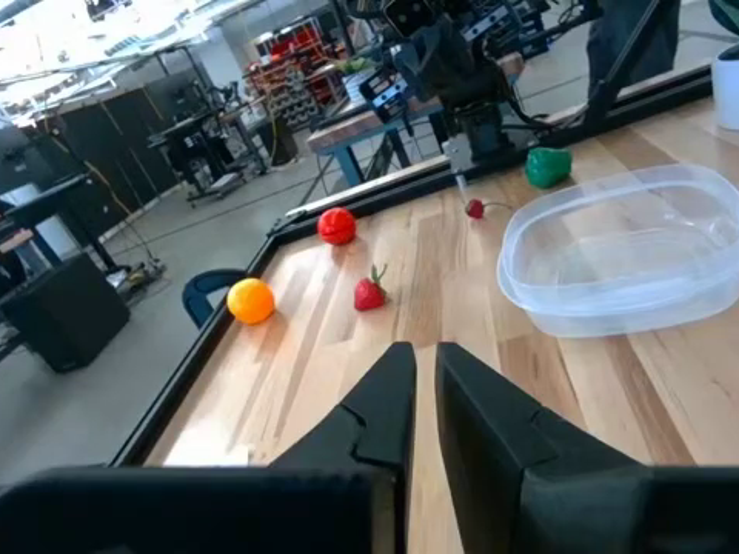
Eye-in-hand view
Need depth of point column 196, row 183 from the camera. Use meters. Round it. That's 4.86 meters.
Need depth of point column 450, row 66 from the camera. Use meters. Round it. That's 0.57 meters.
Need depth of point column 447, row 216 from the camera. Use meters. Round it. That's 0.63 meters.
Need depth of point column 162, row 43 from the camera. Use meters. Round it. That's 4.51 meters.
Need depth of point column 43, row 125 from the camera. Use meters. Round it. That's 4.04 meters.
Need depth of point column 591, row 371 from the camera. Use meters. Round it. That's 0.31 meters.
